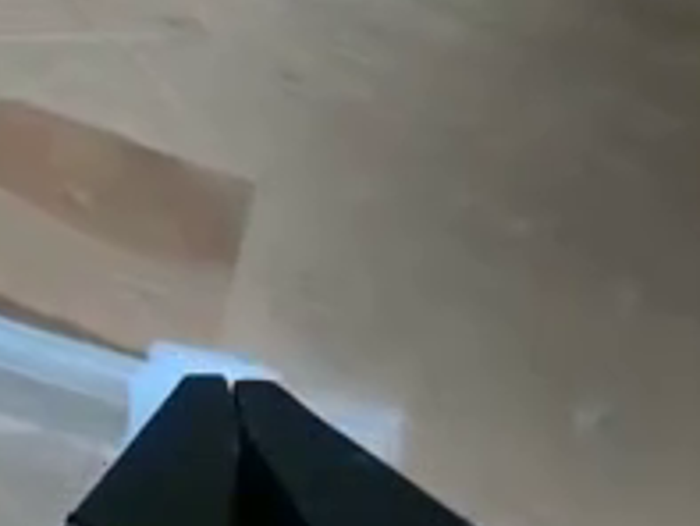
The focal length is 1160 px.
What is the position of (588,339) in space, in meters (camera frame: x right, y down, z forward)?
(0.020, 0.007, 0.109)

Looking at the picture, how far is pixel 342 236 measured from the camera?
0.112m

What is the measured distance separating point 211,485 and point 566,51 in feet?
0.156

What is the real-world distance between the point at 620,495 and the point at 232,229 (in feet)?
0.143

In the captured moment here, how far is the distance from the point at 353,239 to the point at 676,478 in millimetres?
36

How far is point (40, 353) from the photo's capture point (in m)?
0.127

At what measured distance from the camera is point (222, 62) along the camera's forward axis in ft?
0.361

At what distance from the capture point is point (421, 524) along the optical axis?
78 millimetres

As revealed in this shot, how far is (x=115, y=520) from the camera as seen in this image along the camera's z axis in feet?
0.244

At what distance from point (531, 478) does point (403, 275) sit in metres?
0.023

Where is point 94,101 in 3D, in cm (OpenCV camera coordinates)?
(-2.6, -1.7, 11.5)

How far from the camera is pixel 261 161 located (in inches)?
4.41

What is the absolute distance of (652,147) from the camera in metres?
0.102

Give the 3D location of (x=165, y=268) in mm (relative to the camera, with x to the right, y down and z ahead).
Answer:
(-19, 1, 119)

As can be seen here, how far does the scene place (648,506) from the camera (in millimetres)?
112

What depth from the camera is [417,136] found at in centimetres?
10.7
